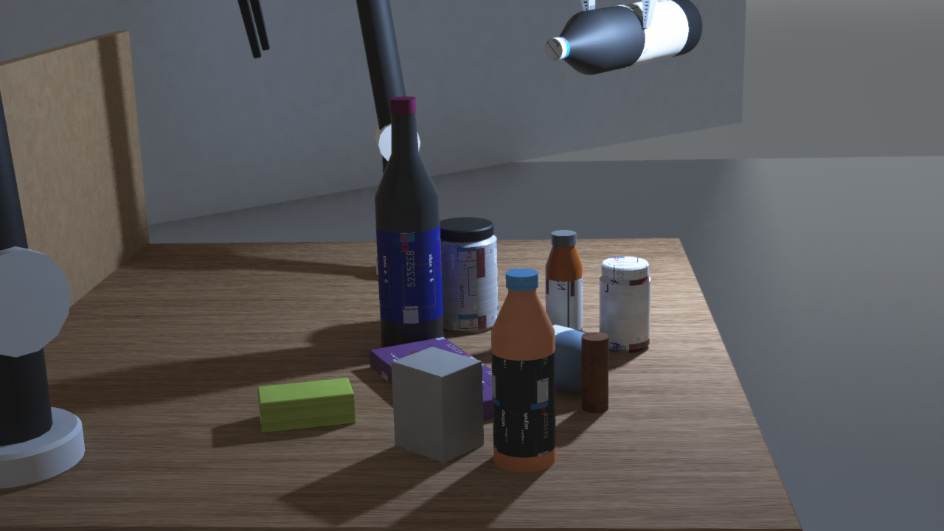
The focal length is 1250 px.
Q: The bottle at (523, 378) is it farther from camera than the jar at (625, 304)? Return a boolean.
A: false
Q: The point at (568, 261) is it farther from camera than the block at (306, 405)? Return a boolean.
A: true
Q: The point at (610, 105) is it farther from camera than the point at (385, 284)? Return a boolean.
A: true
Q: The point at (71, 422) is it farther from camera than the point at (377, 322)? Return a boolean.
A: false
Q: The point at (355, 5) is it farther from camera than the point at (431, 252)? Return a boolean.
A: true
